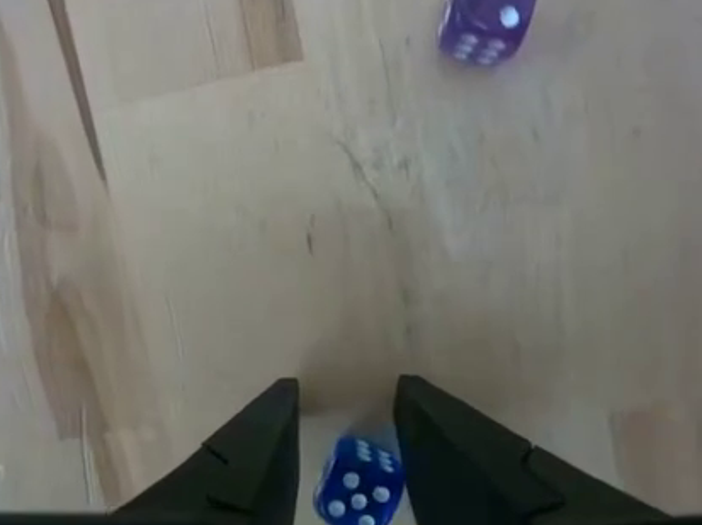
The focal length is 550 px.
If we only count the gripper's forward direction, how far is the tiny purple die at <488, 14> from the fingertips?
6mm

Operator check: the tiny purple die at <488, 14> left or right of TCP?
Right

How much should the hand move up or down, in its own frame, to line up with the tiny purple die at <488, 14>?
Up by 69mm

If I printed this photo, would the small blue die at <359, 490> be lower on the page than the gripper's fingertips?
Yes

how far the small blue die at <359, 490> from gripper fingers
18mm

